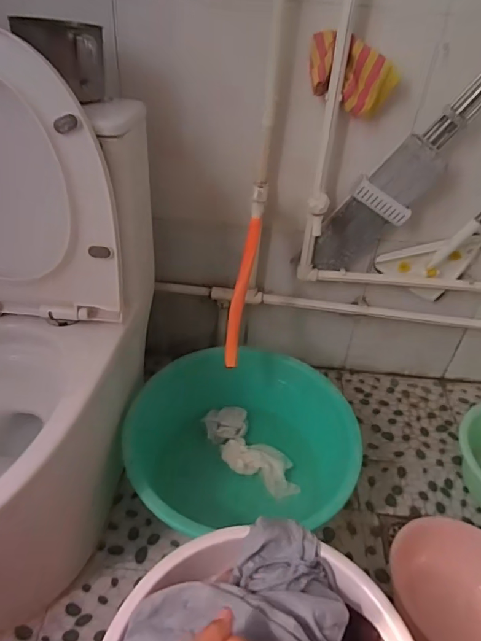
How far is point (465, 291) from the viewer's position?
1.030m

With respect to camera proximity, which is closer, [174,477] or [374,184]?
[374,184]

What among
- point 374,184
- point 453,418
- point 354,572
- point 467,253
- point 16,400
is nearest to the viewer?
point 354,572

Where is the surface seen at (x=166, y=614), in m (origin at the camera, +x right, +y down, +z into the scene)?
(-0.075, 0.299, 0.455)

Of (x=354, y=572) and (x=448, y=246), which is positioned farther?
(x=448, y=246)

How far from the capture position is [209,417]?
1041 millimetres

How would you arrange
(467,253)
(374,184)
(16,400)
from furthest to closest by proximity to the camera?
1. (467,253)
2. (374,184)
3. (16,400)

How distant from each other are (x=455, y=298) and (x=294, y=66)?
626 mm

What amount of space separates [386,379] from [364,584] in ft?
2.499

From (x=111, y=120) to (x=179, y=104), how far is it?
0.229 m

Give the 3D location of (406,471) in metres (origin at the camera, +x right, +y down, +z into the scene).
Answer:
(0.376, 0.344, 1.012)

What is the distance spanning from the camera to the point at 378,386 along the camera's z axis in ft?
3.901

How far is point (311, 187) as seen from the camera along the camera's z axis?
897 millimetres

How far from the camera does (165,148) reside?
3.033ft

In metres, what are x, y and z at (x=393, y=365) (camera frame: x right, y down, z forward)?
(0.415, 0.122, 1.208)

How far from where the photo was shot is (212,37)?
0.785m

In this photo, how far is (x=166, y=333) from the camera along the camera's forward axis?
1.226 m

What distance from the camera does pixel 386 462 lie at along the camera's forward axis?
1030 millimetres

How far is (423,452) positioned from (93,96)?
39.23 inches

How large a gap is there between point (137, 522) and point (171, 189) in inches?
27.26

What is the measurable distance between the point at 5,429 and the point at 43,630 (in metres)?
0.331

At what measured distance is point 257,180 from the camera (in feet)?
2.956

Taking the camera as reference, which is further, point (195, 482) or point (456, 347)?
point (456, 347)
